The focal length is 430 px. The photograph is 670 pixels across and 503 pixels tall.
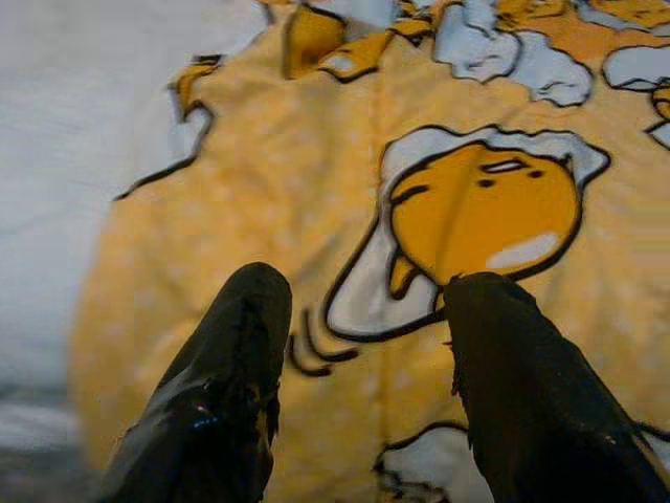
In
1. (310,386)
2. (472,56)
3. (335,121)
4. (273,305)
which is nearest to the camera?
(273,305)

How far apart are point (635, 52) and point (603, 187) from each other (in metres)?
0.24

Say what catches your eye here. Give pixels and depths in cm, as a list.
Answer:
- blanket (471, 211): 27.0 cm

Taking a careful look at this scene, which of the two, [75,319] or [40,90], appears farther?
[40,90]

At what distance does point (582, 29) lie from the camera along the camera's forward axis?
1.524ft

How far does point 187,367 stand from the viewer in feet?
0.21

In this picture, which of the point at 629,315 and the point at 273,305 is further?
the point at 629,315

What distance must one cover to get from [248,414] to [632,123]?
39.9 cm

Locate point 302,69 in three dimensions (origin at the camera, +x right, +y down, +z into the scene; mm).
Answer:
(-26, -142, 334)

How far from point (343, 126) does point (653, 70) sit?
0.32m

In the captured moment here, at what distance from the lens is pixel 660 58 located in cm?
41.8

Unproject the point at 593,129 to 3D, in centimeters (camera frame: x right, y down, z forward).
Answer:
(20.6, -9.5, 33.4)

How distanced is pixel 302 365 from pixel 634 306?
19.6 cm

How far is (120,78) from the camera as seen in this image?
1.337 ft

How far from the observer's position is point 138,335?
24.9 centimetres

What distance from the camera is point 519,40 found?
0.43 m

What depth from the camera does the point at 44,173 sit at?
0.32 metres

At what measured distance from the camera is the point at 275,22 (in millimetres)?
343
